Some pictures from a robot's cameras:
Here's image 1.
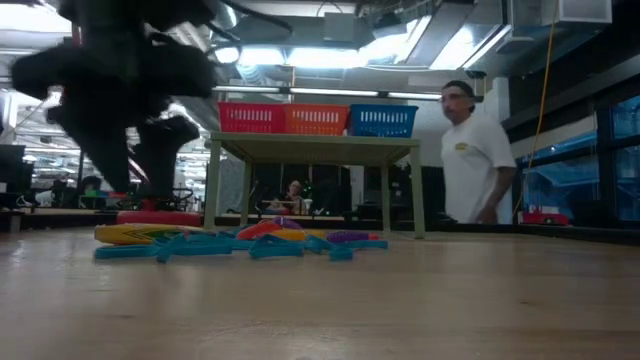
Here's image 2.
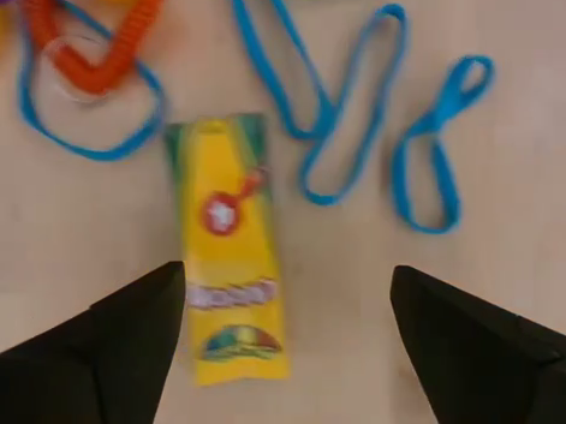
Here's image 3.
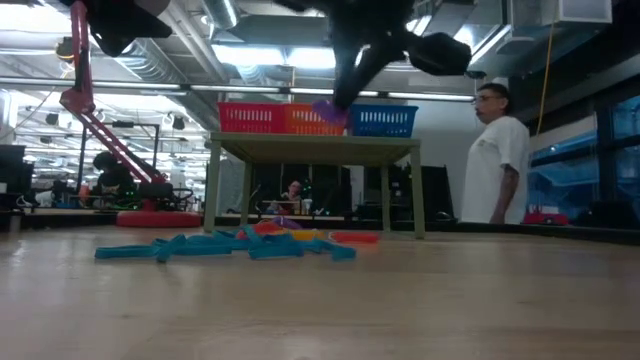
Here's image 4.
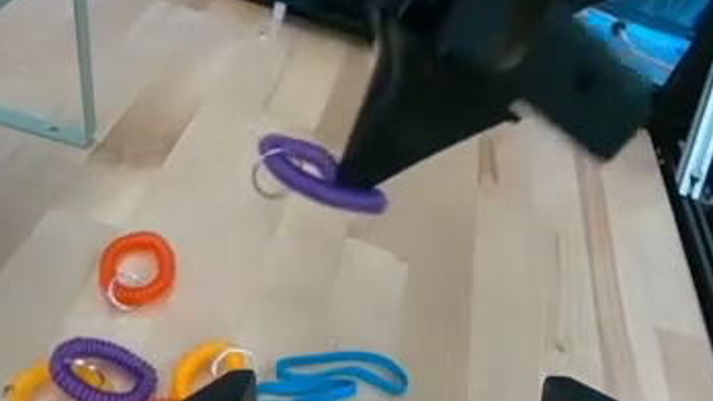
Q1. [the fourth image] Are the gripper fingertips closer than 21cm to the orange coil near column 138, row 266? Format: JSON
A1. {"value": false}

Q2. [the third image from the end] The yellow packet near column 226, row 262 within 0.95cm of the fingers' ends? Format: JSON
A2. {"value": false}

